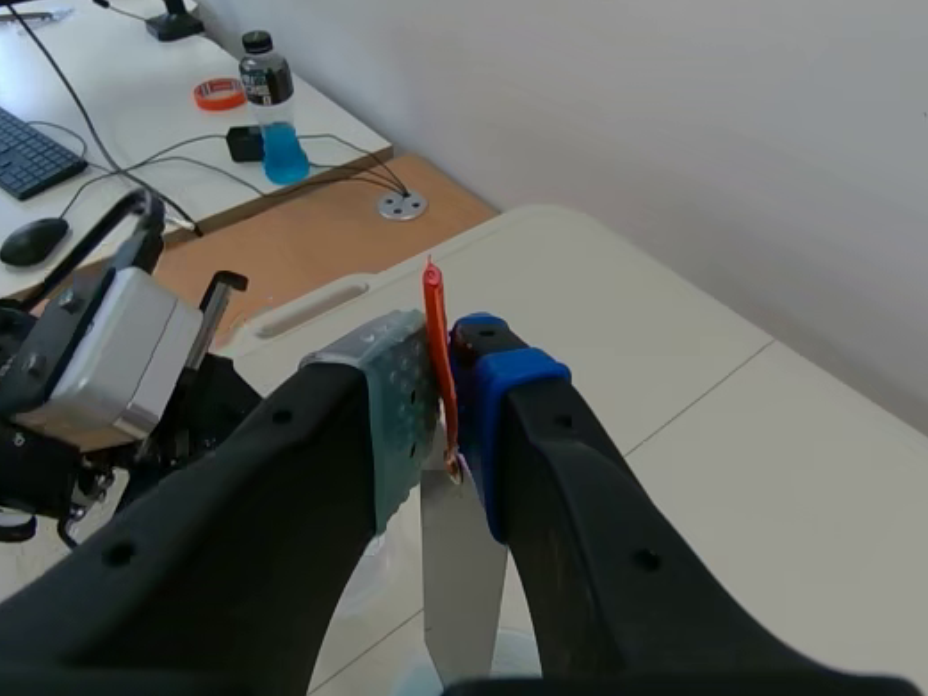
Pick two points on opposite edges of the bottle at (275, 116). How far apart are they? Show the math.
Physical span ≈ 22.8 cm
Edges: (254, 33), (293, 183)
Apparent span = √((293 − 254)² + (183 − 33)²) = 155 px
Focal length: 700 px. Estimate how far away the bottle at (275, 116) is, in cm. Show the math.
Distance = focal length × physical span ÷ apparent span = 700 × 22.8 ÷ 155 = 103.0 cm
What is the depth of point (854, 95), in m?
0.571
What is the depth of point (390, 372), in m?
0.109
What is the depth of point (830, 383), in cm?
53.7
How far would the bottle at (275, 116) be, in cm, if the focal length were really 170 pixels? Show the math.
Distance = focal length × physical span ÷ apparent span = 170 × 22.8 ÷ 155 = 25.0 cm
